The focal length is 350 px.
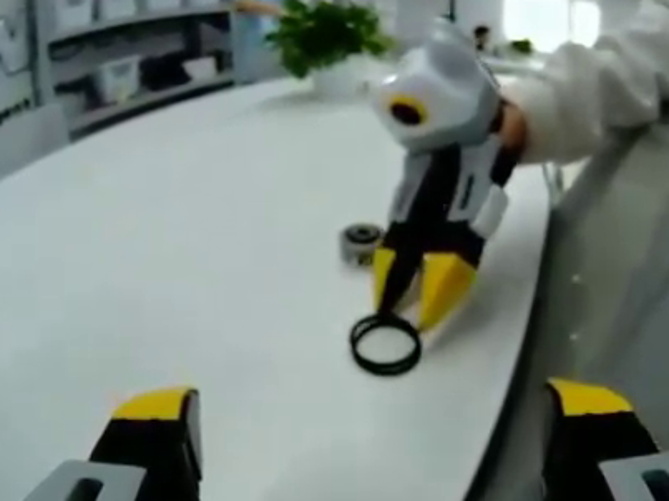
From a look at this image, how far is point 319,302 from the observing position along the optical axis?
0.27 metres

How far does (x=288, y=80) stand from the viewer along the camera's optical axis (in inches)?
54.12

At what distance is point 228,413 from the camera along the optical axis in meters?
0.19

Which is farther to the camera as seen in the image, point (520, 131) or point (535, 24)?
point (535, 24)

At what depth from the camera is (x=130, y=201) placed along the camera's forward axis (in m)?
0.44

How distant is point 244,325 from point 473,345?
0.16 m

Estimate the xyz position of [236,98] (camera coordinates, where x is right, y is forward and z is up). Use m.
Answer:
(-0.339, 1.082, 0.503)

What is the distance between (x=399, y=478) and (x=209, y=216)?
330 mm

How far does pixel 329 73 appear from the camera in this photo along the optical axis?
88.4cm

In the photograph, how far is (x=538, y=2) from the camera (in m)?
3.42

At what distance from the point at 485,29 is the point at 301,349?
5189 millimetres

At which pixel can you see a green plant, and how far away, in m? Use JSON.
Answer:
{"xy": [322, 34], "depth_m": 0.791}

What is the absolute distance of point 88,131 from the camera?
196.0 cm

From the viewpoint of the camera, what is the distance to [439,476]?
14.8 cm

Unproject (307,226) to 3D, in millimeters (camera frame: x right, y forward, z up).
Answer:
(-27, 357, 24)

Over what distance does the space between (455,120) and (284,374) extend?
19.3 centimetres

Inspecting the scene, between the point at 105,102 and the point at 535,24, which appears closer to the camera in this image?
the point at 105,102
